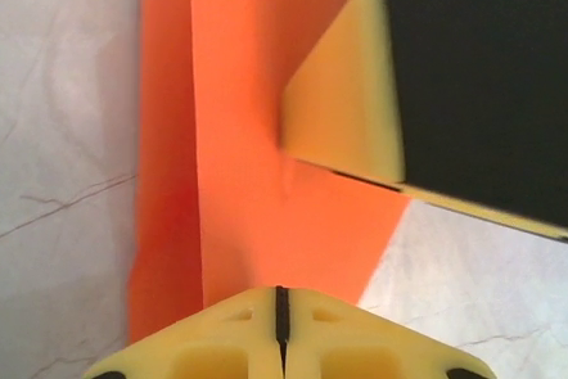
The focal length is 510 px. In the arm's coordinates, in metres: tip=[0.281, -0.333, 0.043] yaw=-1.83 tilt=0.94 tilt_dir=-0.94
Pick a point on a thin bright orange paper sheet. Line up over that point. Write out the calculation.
Thin bright orange paper sheet: at (233, 217)
Where the gripper would land: (211, 305)
Gap right in the picture ≈ -0.002 m
Gap up in the picture ≈ 0.018 m
Picture right, in the arm's axes = (cos(yaw), sin(yaw)) = (cos(-1.83), sin(-1.83)) = (-0.256, -0.967)
Picture up, in the arm's axes = (-sin(yaw), cos(yaw)) = (0.967, -0.256)
Move = gap right × picture right + gap up × picture up = -0.002 × (-0.256, -0.967) + 0.018 × (0.967, -0.256) = (0.018, -0.003) m
Goal = tip + move = (0.281, -0.333) + (0.018, -0.003) = (0.299, -0.336) m
Distance to move = √(0.018² + (-0.003)²) = 0.018 m
Lined up to begin with (within 0.02 m)? 0.018 < 0.02, so yes
